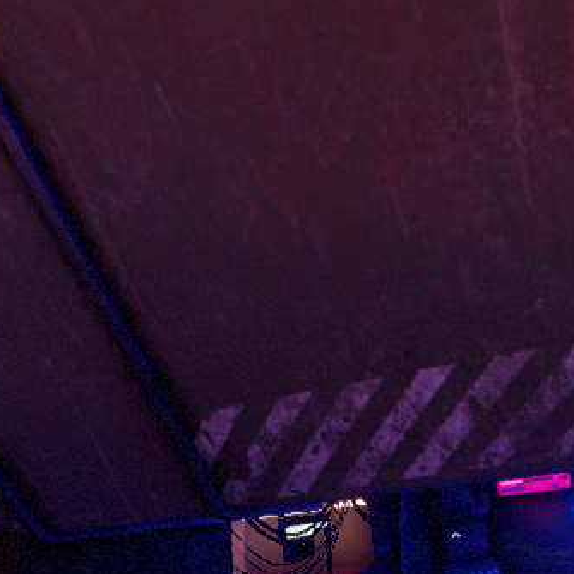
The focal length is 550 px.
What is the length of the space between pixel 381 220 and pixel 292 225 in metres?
0.43

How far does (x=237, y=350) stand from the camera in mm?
3107

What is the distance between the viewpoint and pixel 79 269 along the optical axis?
3.06 metres

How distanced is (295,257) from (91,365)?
1450 millimetres

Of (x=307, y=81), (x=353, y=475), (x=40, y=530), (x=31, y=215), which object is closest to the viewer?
(x=307, y=81)

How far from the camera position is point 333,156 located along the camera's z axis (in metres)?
2.52

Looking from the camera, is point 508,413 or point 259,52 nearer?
point 259,52

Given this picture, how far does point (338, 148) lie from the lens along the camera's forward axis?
8.21 ft

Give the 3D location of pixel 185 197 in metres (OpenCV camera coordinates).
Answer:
(-0.45, -0.41, 2.81)

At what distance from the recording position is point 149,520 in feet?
12.9

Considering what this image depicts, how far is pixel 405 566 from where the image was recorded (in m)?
26.2

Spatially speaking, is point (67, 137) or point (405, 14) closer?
point (405, 14)

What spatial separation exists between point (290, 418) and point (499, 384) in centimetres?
122

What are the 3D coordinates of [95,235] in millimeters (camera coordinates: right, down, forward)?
(-928, -243, 3028)

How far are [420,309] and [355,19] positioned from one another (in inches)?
52.2

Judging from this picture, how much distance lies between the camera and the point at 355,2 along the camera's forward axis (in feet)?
7.37

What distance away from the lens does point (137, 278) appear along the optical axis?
3073mm

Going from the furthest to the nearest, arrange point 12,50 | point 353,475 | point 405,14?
point 353,475, point 12,50, point 405,14

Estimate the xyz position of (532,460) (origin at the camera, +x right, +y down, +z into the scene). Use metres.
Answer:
(1.42, 1.01, 2.91)

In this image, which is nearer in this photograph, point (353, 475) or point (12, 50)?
point (12, 50)

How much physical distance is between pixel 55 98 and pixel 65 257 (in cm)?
79

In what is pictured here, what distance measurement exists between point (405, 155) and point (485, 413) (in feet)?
4.85

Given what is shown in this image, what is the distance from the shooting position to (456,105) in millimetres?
2284
